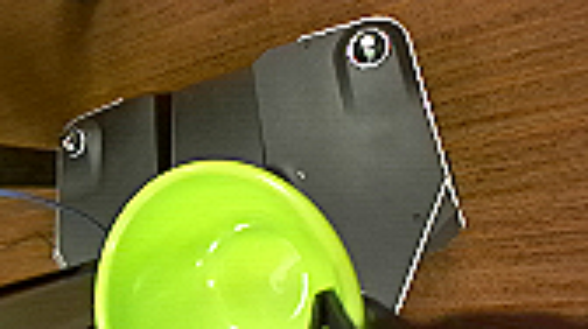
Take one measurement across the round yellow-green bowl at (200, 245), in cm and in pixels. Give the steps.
Physical span ≈ 10.5 cm
Edge pixels: (103, 245), (341, 245)
Span in the image = 341 - 103 = 238 px
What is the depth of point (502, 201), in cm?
55.9
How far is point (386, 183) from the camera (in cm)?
39.7
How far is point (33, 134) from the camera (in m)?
0.99
